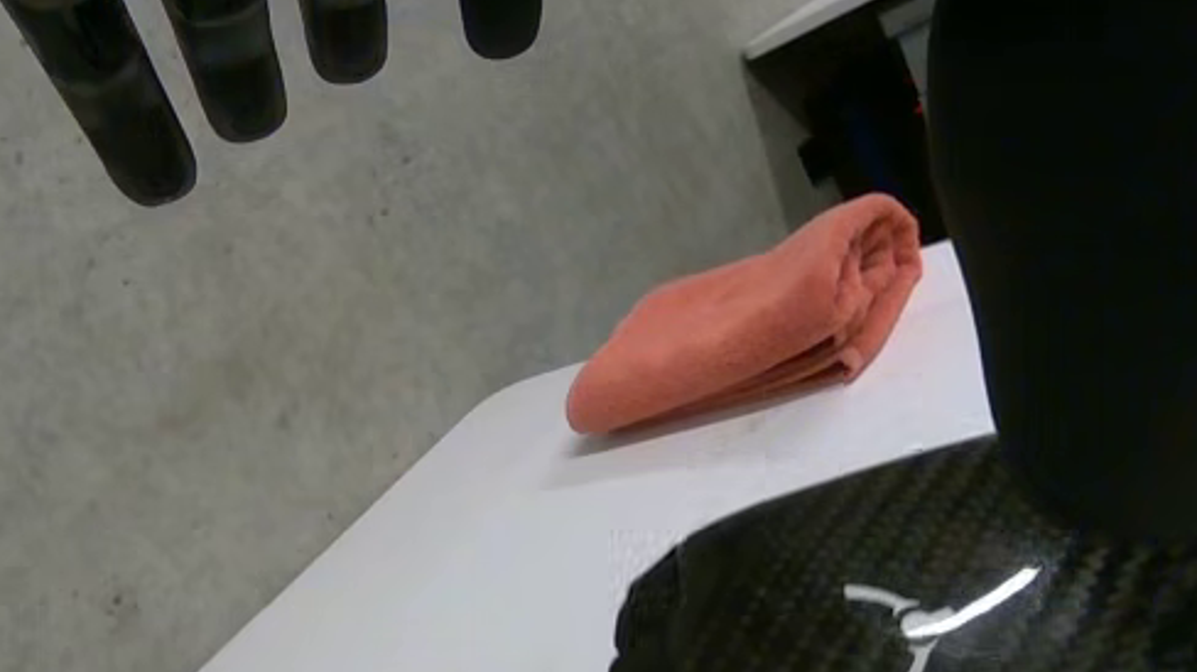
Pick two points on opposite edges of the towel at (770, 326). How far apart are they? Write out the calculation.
Actual span ≈ 25.8 cm
Edge pixels: (568, 419), (921, 258)
Apparent span = √((921 − 568)² + (419 − 258)²) = 388 px
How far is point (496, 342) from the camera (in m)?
1.028
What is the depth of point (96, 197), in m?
0.714
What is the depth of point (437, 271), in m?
0.980
